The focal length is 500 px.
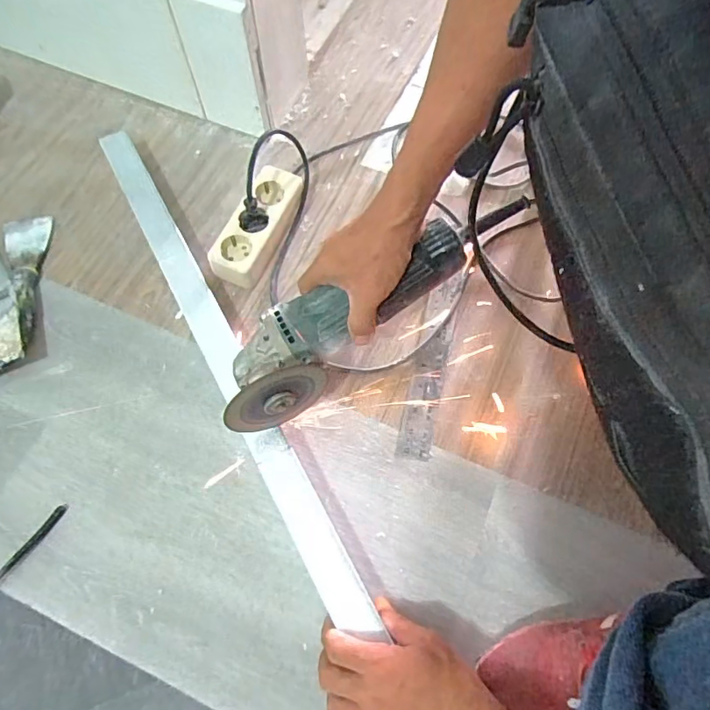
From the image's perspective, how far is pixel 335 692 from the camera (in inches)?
15.94

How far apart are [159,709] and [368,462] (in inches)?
11.22

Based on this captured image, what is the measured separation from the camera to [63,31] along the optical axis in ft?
2.183

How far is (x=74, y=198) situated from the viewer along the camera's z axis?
0.639 metres

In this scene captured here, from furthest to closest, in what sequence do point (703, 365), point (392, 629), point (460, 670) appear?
1. point (392, 629)
2. point (460, 670)
3. point (703, 365)

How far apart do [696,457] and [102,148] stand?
2.303 feet

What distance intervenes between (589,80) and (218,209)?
0.551 metres

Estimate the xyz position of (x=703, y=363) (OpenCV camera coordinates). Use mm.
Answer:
(101, 2, 145)

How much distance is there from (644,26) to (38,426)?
1.951 ft

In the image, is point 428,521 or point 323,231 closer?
point 428,521

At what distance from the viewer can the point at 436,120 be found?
35.3 centimetres

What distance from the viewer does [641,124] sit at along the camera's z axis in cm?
16.2

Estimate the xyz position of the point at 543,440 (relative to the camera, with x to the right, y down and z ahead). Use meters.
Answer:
(0.203, 0.092, 0.540)

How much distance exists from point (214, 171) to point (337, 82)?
23.7cm

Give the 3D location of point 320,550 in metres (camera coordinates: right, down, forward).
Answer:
(-0.032, 0.179, 0.461)

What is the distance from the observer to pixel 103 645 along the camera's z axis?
1.498 feet

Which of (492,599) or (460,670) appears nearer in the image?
(460,670)

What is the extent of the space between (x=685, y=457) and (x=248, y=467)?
1.428 feet

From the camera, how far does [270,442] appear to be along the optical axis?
496 mm

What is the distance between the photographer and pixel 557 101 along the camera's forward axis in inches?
7.19

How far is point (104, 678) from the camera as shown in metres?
0.447

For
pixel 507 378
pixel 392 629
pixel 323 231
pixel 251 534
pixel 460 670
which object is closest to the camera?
pixel 460 670

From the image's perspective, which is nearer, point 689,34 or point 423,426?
point 689,34
